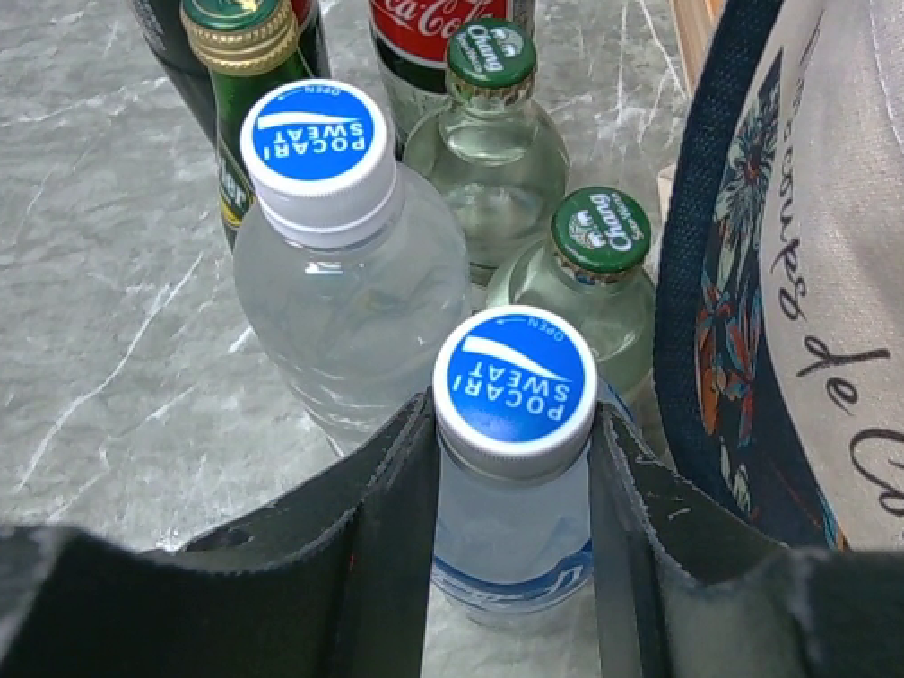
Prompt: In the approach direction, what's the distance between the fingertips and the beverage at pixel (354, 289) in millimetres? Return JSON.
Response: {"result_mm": 34}

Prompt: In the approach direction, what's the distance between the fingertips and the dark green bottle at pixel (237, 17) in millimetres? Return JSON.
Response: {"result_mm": 95}

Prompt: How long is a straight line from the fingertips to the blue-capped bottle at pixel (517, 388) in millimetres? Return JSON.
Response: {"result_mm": 27}

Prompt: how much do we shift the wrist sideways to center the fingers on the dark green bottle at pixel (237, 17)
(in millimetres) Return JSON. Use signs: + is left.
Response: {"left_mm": 76}

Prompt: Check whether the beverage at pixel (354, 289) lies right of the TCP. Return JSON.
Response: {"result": false}

